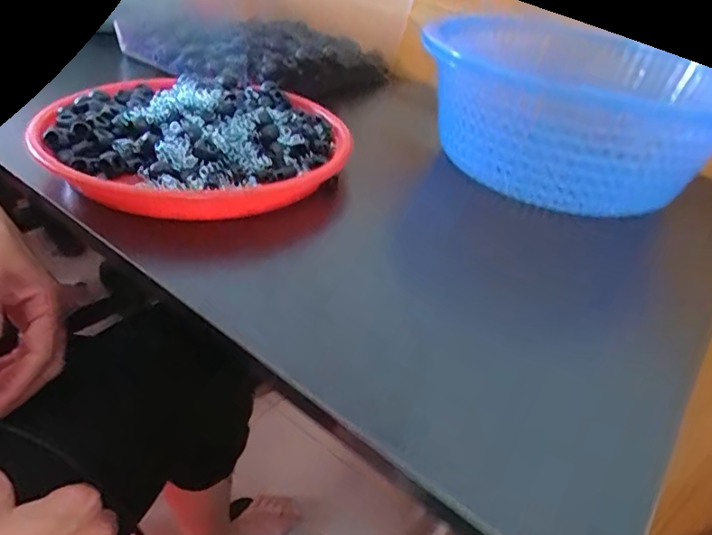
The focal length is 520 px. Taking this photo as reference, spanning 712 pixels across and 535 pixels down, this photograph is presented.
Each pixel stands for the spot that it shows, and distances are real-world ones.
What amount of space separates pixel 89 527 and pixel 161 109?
0.295m

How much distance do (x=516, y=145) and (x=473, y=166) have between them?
65 millimetres

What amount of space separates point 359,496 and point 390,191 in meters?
0.558

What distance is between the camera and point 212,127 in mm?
403

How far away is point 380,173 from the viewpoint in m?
0.652

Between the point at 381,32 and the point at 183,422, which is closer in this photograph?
the point at 183,422

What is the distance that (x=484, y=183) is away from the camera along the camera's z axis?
1.476ft

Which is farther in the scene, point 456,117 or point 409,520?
point 409,520

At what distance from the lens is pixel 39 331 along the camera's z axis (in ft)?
1.164

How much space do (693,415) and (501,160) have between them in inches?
19.30

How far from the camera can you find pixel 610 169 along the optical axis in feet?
1.190

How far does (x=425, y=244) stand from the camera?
64.3 centimetres

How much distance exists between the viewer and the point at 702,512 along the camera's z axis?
2.262 ft

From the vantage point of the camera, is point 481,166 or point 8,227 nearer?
point 8,227

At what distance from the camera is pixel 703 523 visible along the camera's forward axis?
2.276 ft

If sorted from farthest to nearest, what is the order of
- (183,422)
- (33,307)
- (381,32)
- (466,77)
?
(381,32)
(183,422)
(466,77)
(33,307)

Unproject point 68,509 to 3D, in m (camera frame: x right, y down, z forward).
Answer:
(-0.161, 0.135, 0.291)

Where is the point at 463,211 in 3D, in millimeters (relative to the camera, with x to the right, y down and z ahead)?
(111, -58, 531)

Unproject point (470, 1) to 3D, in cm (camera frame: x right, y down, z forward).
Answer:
(10.9, -25.5, 49.6)

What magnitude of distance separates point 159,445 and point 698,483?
0.691 m

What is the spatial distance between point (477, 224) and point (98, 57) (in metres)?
0.501

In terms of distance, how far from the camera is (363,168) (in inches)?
26.92

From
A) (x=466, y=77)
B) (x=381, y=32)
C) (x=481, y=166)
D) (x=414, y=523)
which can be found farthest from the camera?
(x=414, y=523)
